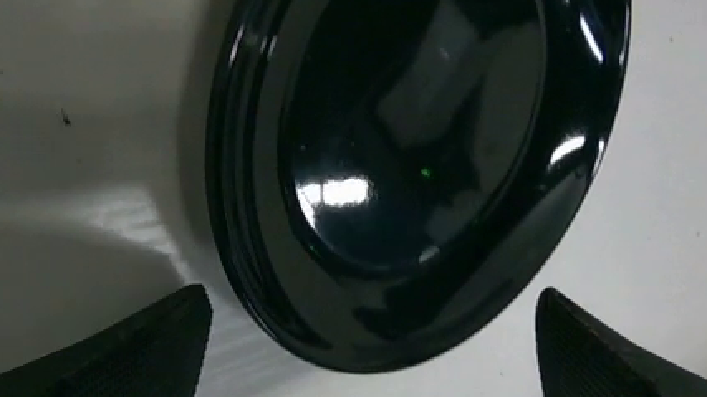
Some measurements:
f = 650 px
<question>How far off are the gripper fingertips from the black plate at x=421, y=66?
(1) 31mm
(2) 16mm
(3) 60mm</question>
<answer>(3) 60mm</answer>
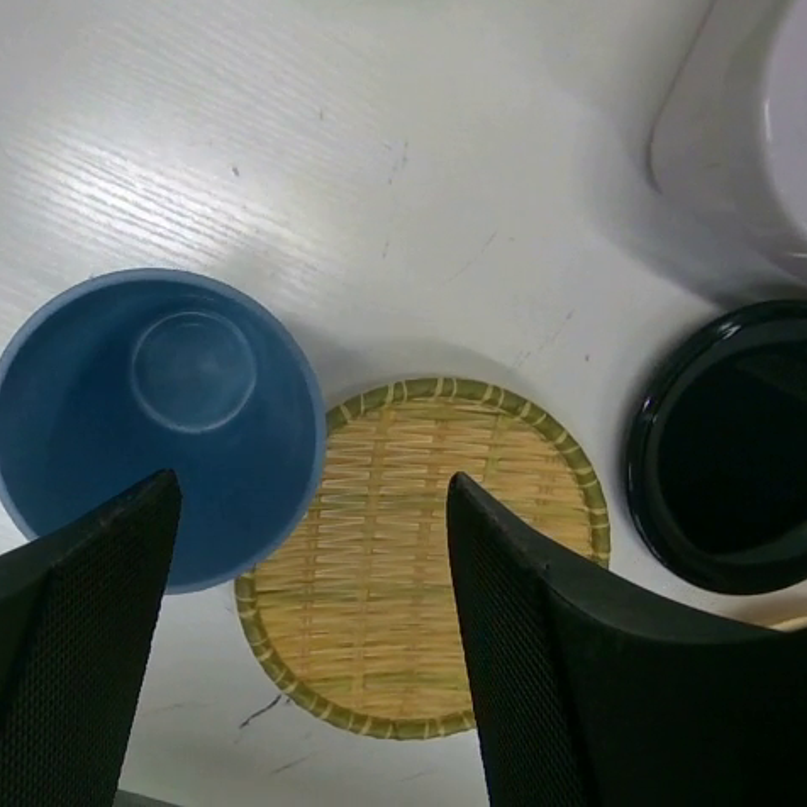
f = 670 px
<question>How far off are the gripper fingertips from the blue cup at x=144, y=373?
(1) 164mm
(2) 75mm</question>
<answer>(1) 164mm</answer>
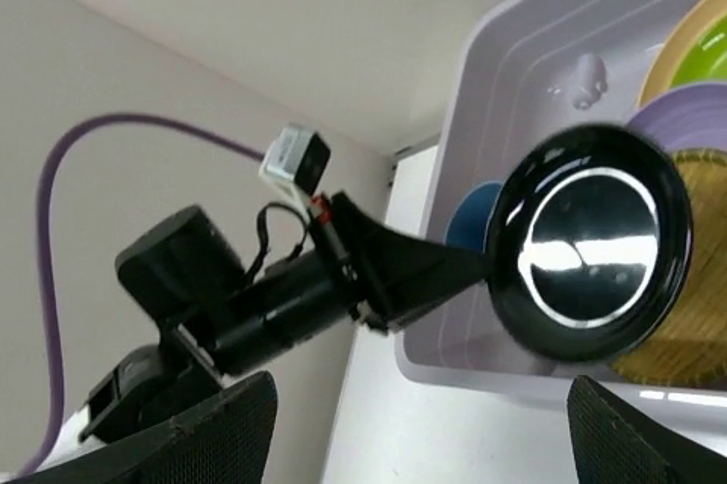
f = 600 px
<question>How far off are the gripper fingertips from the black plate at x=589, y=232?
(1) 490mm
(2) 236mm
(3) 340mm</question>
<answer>(2) 236mm</answer>
